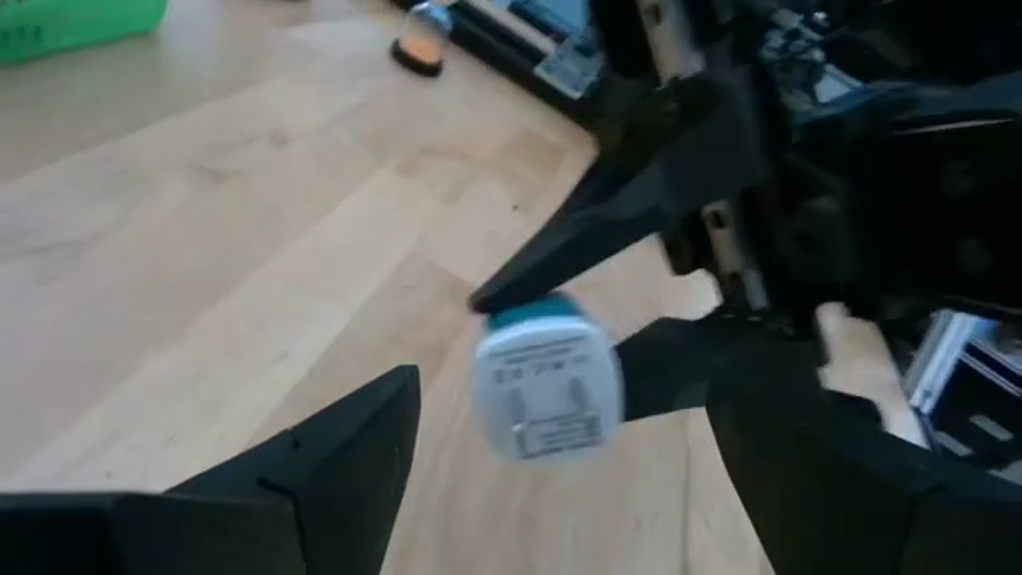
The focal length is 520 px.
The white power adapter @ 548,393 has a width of 3.0 cm.
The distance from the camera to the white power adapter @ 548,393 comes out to 10.6 cm.
